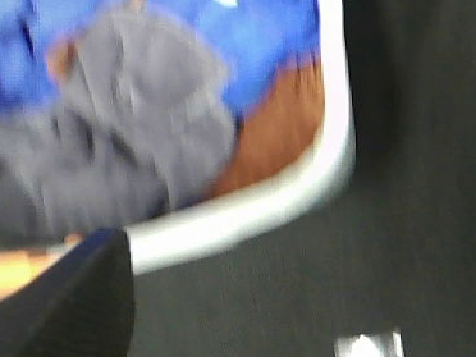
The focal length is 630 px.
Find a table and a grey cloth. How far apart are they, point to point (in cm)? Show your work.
Table: at (439, 83), depth ≈ 45.0 cm
Grey cloth: at (120, 115), depth ≈ 41.3 cm
Offset in the image plane ≈ 21.7 cm
Depth offset = 45.0 − 41.3 = 3.7 cm
Distance = √(offset in the image plane² + depth offset²) = √(21.7² + 3.7²) = 22.0 cm
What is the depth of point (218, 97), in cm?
41.4
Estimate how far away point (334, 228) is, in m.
0.442
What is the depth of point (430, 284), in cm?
42.4
